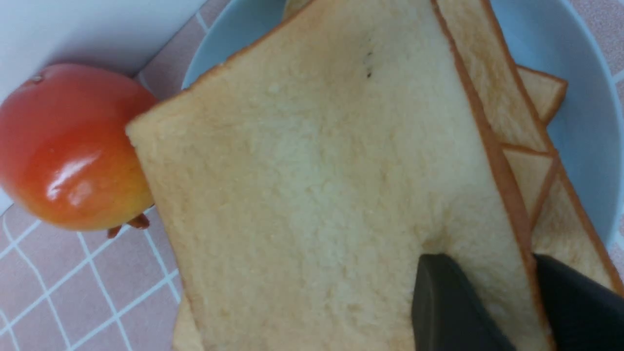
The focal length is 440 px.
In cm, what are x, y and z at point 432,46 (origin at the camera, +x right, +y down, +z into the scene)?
(2.8, -3.2, 10.4)

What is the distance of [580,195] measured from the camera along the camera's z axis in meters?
0.154

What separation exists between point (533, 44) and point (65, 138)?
0.183 m

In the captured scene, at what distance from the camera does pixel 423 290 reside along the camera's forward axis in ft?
0.348

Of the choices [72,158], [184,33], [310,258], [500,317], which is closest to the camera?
[500,317]

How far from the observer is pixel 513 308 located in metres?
0.097

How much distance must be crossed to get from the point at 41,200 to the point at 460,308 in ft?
0.552

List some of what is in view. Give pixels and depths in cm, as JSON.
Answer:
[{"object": "pale-blue plate", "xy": [584, 121], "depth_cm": 15.3}, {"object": "top toast slice", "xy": [312, 185], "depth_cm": 11.9}]

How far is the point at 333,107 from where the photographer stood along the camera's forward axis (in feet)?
0.374

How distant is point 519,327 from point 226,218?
0.267 feet

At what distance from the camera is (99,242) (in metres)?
0.259

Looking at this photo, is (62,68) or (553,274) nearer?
(553,274)

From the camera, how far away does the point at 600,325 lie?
86 mm

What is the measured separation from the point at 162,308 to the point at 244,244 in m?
0.134

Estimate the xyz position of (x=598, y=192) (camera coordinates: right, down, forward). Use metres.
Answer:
(0.095, 0.004, 0.148)

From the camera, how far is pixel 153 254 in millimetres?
242

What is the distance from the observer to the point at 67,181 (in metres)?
0.179

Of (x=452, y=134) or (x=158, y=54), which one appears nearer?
(x=452, y=134)
